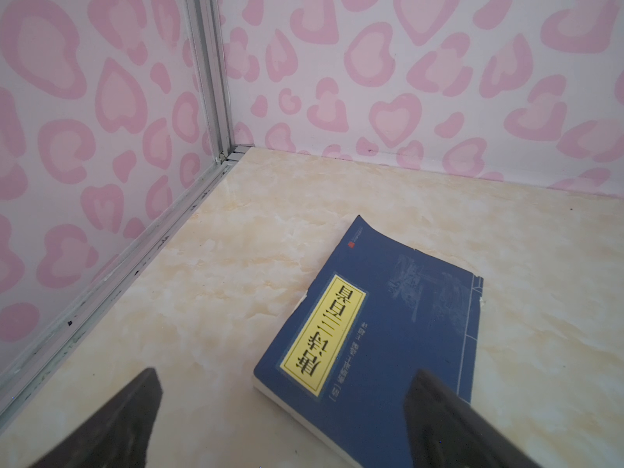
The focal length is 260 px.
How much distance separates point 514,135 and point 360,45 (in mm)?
247

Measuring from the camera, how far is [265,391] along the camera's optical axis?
0.170 meters

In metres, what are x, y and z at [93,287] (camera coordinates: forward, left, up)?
(0.284, 0.259, -0.059)

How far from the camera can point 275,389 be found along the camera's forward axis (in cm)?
16.8

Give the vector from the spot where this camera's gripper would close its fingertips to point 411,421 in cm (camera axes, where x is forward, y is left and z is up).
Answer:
(0.7, -4.7, -1.4)

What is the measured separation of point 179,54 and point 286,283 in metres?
0.350

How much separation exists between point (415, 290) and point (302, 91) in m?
0.333

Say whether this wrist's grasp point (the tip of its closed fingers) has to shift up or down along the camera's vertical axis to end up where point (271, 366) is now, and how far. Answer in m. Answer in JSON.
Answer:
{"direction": "down", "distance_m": 0.034}

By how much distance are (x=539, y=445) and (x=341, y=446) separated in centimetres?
12.6

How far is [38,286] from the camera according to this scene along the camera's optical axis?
23.2 cm

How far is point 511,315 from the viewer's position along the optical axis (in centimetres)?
24.6

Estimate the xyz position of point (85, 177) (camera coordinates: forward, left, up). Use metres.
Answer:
(0.261, 0.248, 0.058)

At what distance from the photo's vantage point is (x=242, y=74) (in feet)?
1.388

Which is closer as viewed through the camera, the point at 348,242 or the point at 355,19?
the point at 348,242

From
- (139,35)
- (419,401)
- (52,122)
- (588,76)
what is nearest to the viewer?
(419,401)

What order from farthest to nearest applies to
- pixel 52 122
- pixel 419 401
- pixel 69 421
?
pixel 52 122 > pixel 69 421 > pixel 419 401

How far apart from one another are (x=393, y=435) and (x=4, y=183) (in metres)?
0.348

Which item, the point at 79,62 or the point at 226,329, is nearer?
the point at 226,329

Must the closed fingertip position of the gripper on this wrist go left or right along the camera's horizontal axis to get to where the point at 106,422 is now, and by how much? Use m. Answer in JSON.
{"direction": "left", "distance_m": 0.042}

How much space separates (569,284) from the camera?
275 millimetres

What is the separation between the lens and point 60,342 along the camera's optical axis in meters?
0.223

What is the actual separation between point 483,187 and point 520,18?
0.183 metres

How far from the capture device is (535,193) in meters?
0.387

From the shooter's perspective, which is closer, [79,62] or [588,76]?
[79,62]

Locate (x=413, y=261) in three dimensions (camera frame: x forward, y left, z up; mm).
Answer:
(267, -97, -25)

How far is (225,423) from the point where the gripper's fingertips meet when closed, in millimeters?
111

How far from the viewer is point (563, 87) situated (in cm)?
36.0
